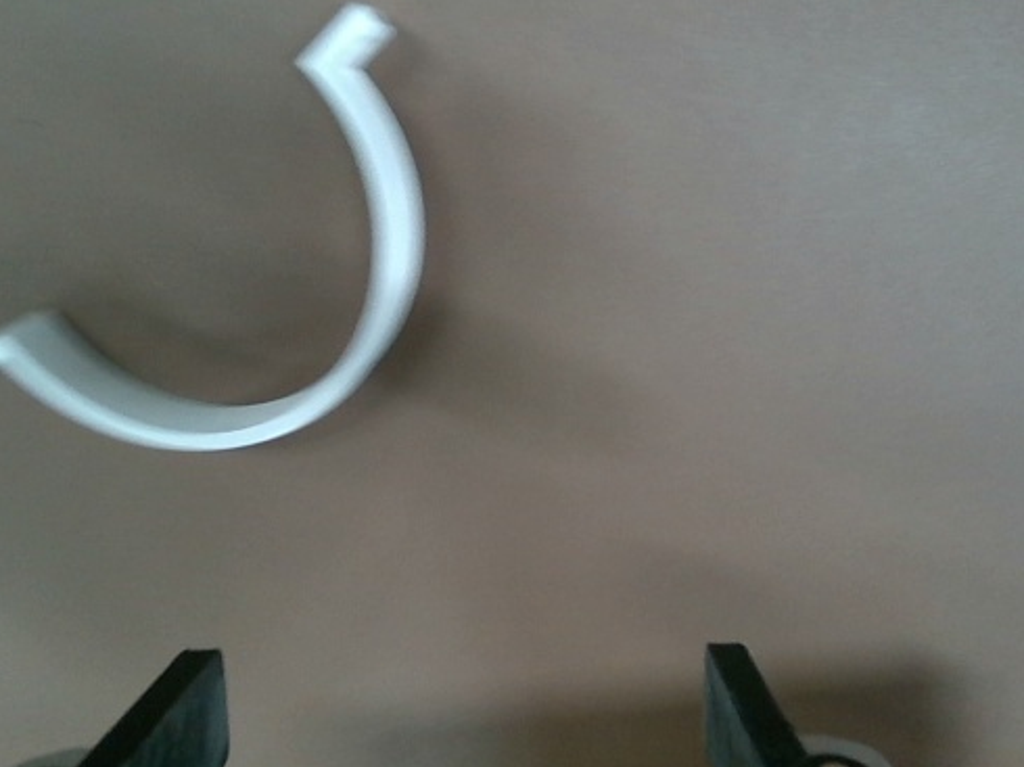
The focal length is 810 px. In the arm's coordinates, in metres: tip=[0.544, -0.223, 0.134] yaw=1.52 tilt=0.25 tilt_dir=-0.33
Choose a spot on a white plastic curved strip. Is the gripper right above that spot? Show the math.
White plastic curved strip: at (38, 350)
Where the gripper would land: (518, 403)
Error right in the picture: about -0.172 m
Error up in the picture: about 0.024 m
Picture right, in the arm's axes = (cos(yaw), sin(yaw)) = (cos(1.52), sin(1.52)) = (0.051, 0.999)
Picture up, in the arm's axes = (-sin(yaw), cos(yaw)) = (-0.999, 0.051)
Move = error right * picture right + error up * picture up = -0.172 * (0.051, 0.999) + 0.024 * (-0.999, 0.051) = (-0.033, -0.171) m
Goal = tip + move = (0.544, -0.223) + (-0.033, -0.171) = (0.511, -0.394) m
Length of the move = sqrt((-0.033)^2 + (-0.171)^2) = 0.174 m
Lined up (within 0.02 m)? 0.174 >= 0.02, so no
